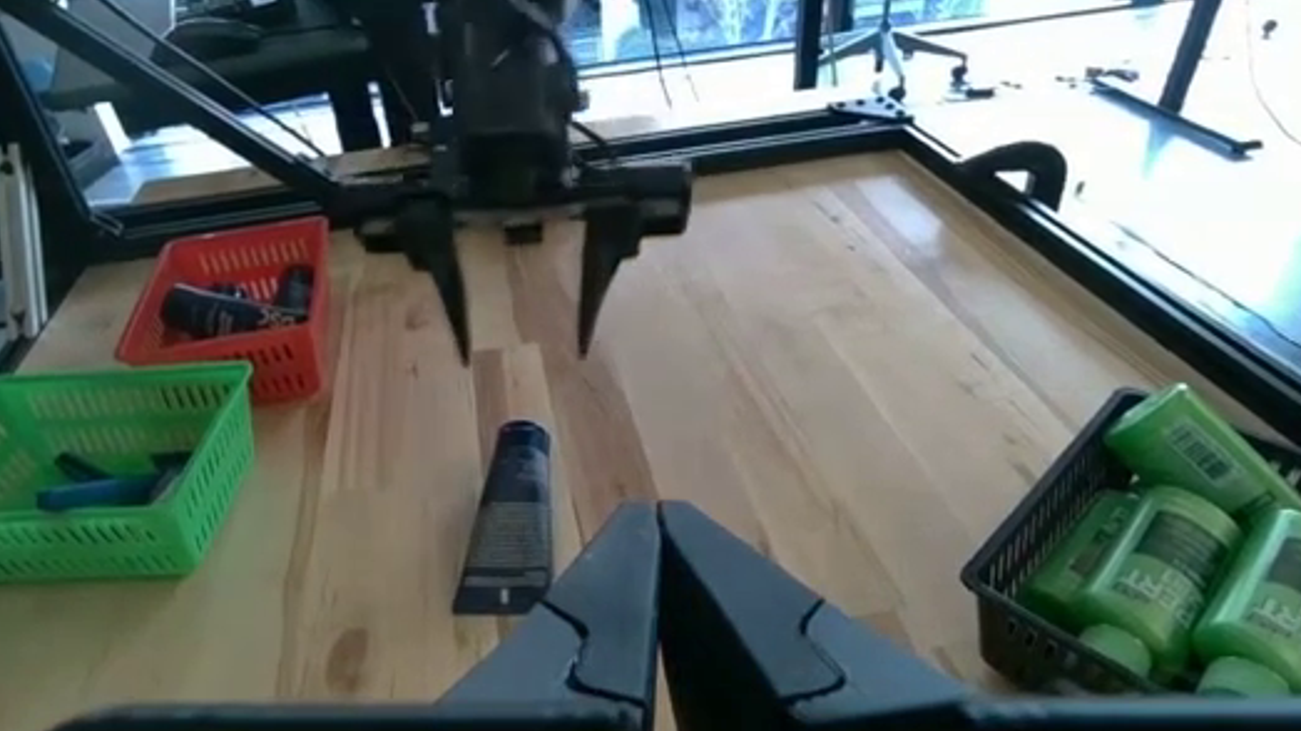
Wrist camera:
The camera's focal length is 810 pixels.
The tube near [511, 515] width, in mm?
Around 40 mm, I'd say.

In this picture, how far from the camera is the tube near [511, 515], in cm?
It's about 38.4 cm away.

